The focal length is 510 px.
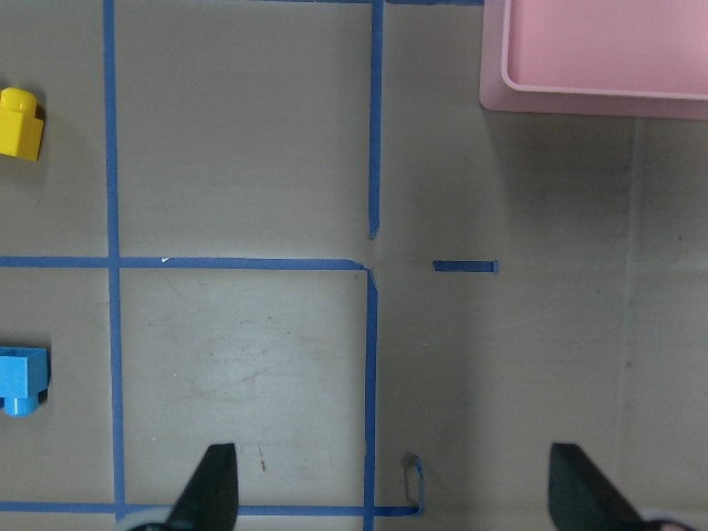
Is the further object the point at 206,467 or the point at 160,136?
the point at 160,136

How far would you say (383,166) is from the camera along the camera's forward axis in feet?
1.55

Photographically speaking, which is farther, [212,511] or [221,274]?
[221,274]

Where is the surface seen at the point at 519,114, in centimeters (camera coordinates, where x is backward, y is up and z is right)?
(-46.8, 14.0, 14.8)

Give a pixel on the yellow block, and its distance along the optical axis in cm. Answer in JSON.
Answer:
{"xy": [20, 121], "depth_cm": 43.5}

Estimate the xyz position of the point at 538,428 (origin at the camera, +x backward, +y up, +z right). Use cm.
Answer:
(-49.2, -15.4, 17.4)

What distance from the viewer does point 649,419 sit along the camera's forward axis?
1.613 ft

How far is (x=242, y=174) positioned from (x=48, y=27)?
21.7 cm

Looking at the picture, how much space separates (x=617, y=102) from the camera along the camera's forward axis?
414mm

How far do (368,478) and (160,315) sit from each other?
0.25 m

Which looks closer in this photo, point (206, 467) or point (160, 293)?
point (206, 467)

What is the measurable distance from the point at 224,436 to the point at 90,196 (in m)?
0.26

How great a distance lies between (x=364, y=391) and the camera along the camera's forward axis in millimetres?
488

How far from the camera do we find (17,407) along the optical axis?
461 mm

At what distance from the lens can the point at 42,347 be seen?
0.48 meters

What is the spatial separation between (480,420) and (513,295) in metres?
0.12

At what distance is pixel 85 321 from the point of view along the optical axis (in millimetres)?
481

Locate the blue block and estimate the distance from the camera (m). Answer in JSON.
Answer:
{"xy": [22, 381], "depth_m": 0.453}

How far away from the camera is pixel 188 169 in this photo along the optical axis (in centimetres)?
47.0
